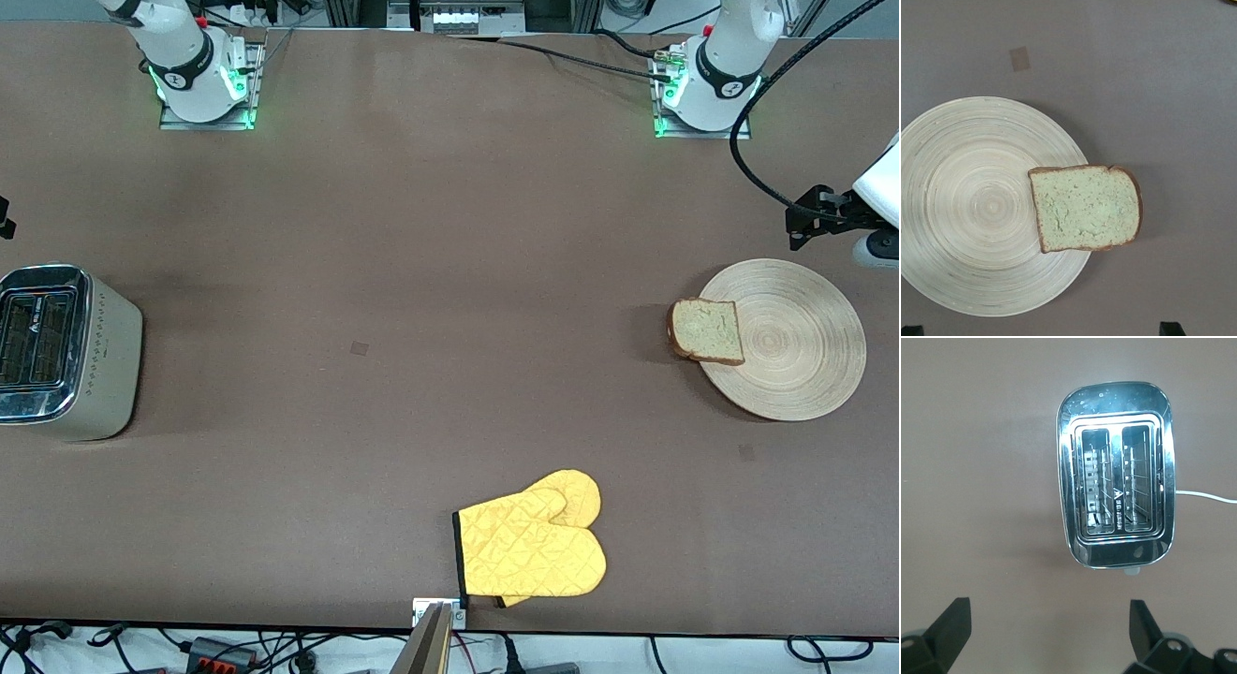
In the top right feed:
camera range to the bread @ (1086, 208): 505 mm
remaining stroke from the gripper tips to the plate @ (958, 208): 396 mm
the plate @ (958, 208) left/right of gripper: left
the bread @ (1086, 208) lateral offset from the fingertips: right by 32 mm
